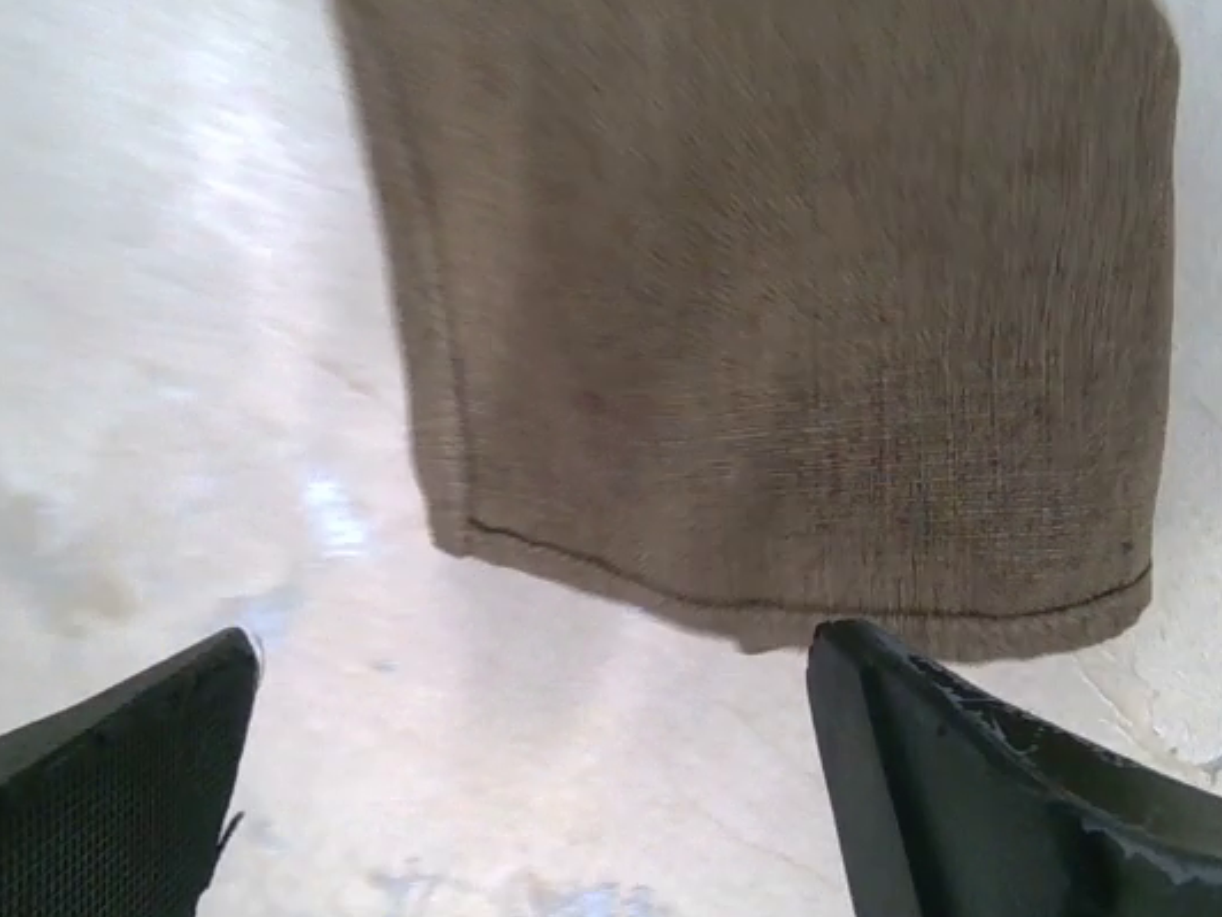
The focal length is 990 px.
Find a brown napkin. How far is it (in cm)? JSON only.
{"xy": [768, 148], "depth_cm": 15.8}
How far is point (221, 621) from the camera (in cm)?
22.6
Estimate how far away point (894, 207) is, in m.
0.159
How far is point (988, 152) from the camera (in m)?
0.154
